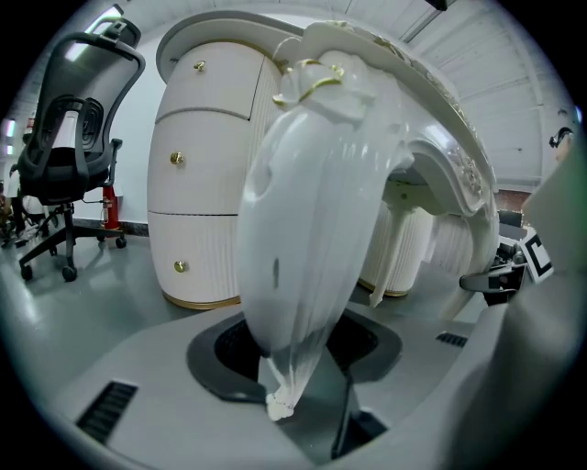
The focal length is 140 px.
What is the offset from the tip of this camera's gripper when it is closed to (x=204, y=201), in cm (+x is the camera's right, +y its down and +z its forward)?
(-19.5, -12.0, 14.6)

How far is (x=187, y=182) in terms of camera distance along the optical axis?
0.23 m

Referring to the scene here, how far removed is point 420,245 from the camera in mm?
375

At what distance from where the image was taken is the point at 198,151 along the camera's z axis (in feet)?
0.73

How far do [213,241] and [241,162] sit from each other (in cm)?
18.6

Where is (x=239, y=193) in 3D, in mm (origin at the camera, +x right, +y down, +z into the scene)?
(-119, -88, 287)

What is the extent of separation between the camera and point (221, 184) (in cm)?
26.4

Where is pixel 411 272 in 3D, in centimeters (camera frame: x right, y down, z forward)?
(43.5, 14.4, 41.3)

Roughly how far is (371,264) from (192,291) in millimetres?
571

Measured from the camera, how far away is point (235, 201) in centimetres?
28.7

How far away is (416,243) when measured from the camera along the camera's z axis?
374 mm

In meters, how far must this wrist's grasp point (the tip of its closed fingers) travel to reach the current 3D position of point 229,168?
0.28

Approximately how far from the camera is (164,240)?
0.810 feet

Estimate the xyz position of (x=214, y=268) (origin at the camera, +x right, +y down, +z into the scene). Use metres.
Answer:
(-0.193, 0.085, 0.303)

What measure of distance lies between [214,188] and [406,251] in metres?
0.58

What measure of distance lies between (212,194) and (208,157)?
0.08 m

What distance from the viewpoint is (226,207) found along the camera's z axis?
0.28m

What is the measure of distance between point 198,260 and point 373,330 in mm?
344

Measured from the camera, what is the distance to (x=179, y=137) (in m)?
0.20
